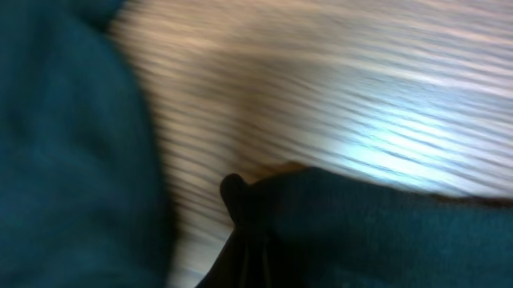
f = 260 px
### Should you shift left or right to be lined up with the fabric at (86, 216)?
Left.

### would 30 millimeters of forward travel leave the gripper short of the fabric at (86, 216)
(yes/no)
No.

